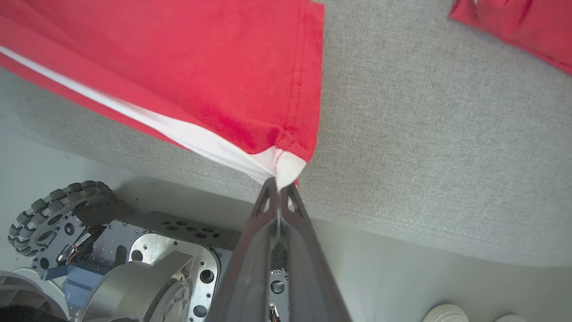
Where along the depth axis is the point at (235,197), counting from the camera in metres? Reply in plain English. Depth: 0.206 metres.
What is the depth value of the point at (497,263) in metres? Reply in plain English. That's 0.210 metres.
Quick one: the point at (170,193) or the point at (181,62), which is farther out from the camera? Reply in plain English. I'd go with the point at (170,193).
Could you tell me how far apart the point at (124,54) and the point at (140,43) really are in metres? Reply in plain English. ~0.016 metres
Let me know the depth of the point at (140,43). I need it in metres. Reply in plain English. It's roughly 0.170 metres from the lens.
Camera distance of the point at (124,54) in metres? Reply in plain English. Estimated at 0.172 metres.
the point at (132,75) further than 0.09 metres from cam Yep.
